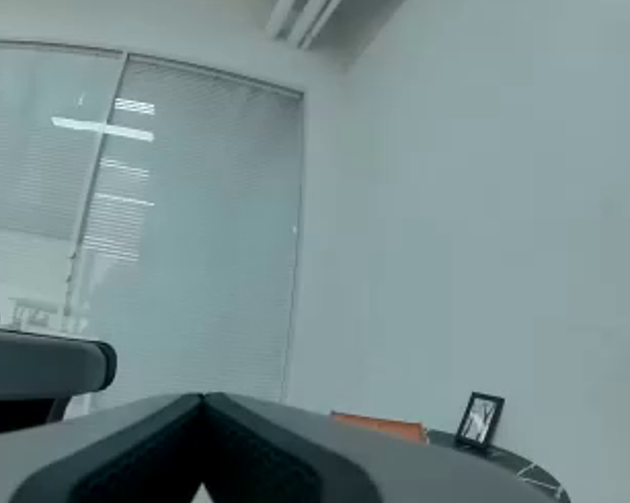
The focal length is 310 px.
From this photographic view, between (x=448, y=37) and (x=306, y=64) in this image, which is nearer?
(x=448, y=37)

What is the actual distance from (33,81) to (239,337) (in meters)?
1.797

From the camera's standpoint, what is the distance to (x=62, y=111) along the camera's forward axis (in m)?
1.140

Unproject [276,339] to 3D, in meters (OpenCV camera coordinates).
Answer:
(-0.182, 0.446, 1.539)

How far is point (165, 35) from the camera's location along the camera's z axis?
57.39 inches

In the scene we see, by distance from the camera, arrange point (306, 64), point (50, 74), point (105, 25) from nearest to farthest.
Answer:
point (50, 74)
point (105, 25)
point (306, 64)

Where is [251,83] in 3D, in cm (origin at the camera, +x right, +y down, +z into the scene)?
(-32.6, -99.7, 167.3)

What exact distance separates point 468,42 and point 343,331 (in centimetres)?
144.6

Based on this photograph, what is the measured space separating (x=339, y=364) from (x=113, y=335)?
1160 mm

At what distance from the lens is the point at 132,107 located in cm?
132.7

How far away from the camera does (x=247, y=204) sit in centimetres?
155.7

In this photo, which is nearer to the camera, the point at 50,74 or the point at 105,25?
the point at 50,74

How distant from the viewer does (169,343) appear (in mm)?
1286

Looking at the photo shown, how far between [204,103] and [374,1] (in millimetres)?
1301

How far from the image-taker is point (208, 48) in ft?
5.172

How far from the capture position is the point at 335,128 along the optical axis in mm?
1885

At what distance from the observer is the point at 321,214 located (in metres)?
1.745

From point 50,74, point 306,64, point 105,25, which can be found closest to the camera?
point 50,74

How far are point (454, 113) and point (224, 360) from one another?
1.464 m

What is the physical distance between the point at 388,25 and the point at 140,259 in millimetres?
1858

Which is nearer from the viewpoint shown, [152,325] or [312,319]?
[152,325]

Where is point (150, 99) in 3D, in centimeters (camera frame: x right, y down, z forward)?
(-82.7, -83.0, 138.0)

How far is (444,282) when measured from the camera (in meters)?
1.191
